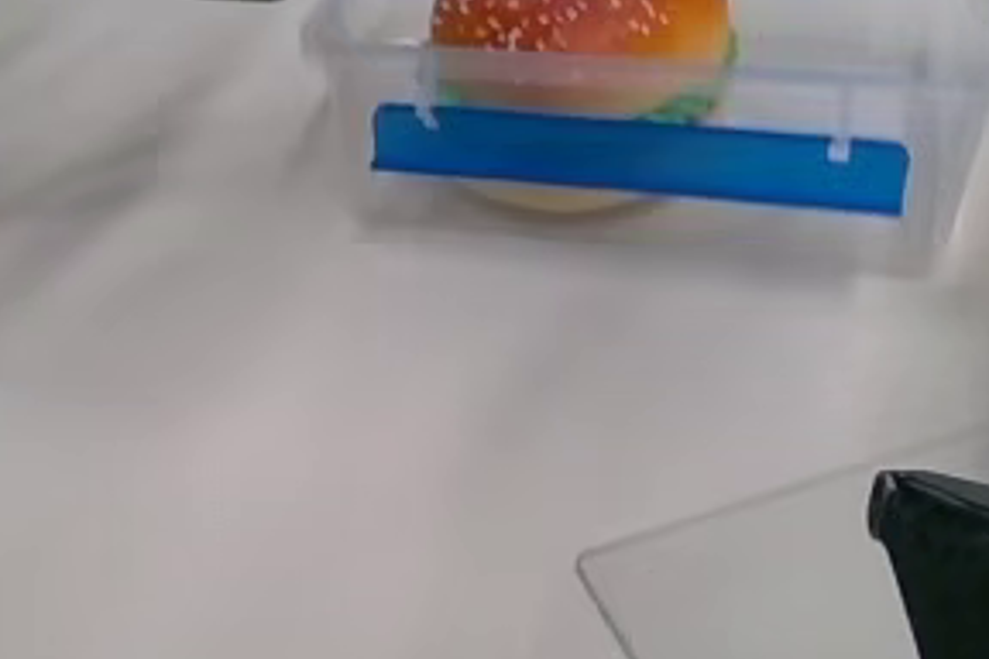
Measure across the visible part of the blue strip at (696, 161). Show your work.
Real size ≈ 14.2 cm
Edge pixels: (377, 134), (904, 180)
Size in the image = √((904 − 377)² + (180 − 134)²) = 529 px
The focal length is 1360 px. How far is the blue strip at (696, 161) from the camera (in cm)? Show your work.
Distance from the camera = focal length × real size ÷ size in the image = 1360 × 14.2 ÷ 529 = 36.5 cm
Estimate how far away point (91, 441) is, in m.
0.37
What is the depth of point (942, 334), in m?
0.36
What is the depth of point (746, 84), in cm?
35.0
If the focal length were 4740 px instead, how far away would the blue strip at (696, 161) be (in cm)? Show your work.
Distance from the camera = focal length × real size ÷ size in the image = 4740 × 14.2 ÷ 529 = 127.2 cm
